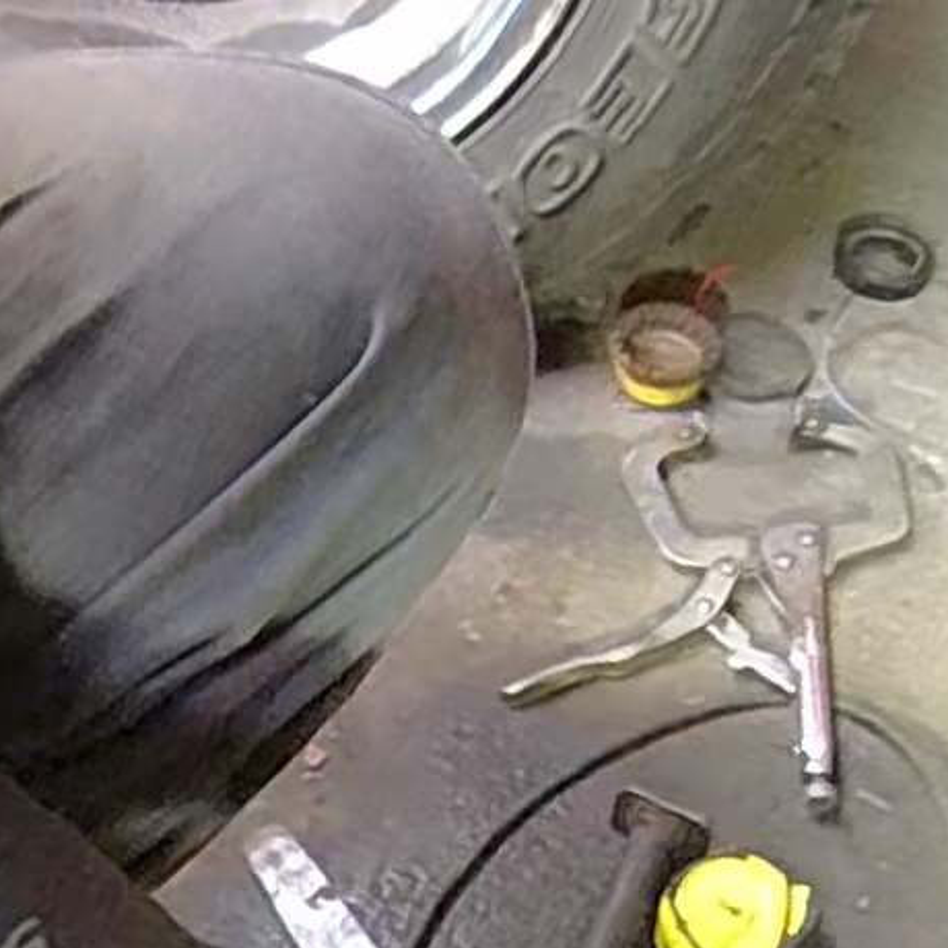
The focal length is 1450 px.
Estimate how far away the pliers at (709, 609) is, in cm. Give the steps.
Edges: (502, 695), (903, 459)
Real size across the view: about 25.8 cm
Size in pixels = sqrt((903 - 502)^2 + (695 - 459)^2) = 465 px
Depth = focal length * real size / size in pixels = 1450 * 25.8 / 465 = 80.5 cm
